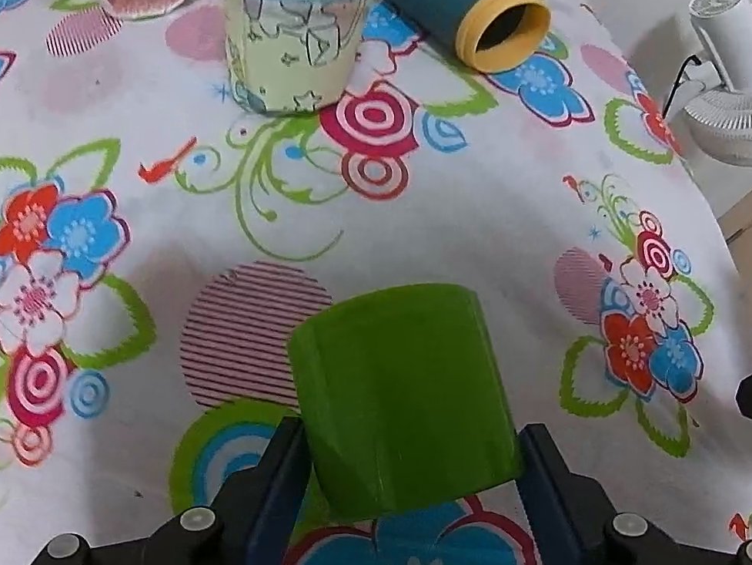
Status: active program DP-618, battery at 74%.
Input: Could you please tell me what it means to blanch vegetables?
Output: Blanching means briefly boiling vegetables and then cooling them quickly in ice water.
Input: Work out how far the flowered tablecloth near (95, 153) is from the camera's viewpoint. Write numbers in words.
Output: Seventeen centimetres
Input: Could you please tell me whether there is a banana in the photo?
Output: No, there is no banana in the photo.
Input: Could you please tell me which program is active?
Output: The active program is DP-618.
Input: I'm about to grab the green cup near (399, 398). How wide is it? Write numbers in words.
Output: Five centimetres
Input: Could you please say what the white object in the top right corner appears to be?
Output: It appears to be a white electric fan.
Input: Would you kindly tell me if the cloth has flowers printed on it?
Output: Yes, the cloth has flowers printed on it.
